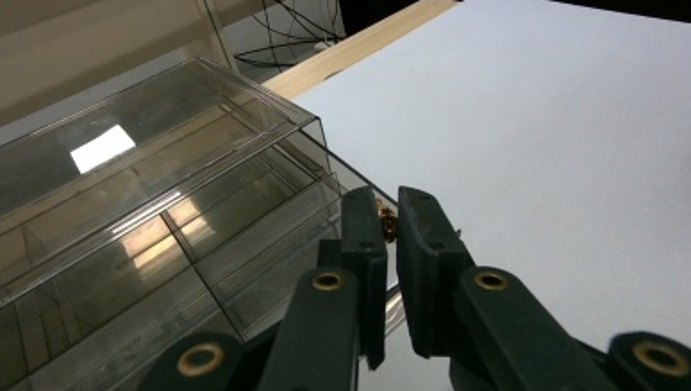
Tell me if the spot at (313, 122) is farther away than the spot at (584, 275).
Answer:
no
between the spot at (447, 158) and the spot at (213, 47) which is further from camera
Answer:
the spot at (213, 47)
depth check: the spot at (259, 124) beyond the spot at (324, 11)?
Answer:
no
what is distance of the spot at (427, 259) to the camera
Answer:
approx. 77 mm
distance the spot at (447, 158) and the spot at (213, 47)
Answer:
approx. 1449 mm
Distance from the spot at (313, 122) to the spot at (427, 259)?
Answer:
approx. 117 mm
